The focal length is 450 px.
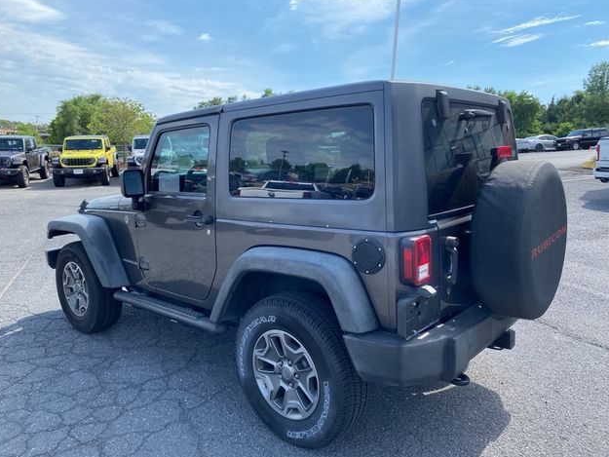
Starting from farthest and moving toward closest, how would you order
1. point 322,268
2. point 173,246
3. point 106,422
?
point 173,246 → point 106,422 → point 322,268

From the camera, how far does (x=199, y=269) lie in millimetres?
3226

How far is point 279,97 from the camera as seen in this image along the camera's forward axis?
8.92 ft

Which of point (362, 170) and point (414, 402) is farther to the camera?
point (414, 402)

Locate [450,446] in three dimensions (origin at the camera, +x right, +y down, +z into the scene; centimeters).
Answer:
(84, 125, 256)

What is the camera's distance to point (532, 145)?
1399 inches

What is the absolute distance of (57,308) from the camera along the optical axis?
16.0 ft

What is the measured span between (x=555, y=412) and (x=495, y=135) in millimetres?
1859

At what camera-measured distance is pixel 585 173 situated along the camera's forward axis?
1809 centimetres

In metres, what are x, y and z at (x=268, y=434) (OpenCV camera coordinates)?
(-0.22, 1.25, 2.71)

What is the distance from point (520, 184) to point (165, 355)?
3.01 m

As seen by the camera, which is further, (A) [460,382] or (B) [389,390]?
(B) [389,390]

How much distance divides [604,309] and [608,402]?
74.1 inches

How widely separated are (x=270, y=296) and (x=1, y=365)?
250 cm

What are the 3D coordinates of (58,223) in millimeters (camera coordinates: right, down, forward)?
(-2305, -46, 4186)

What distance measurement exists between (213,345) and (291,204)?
189 centimetres

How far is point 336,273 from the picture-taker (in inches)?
90.2

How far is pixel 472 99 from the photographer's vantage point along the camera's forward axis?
9.27 feet

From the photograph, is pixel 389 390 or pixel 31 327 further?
pixel 31 327

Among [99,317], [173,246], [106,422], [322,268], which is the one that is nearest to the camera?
[322,268]

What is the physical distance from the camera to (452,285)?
2.49m

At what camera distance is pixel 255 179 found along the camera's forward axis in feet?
9.40

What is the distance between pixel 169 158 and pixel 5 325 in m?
2.57
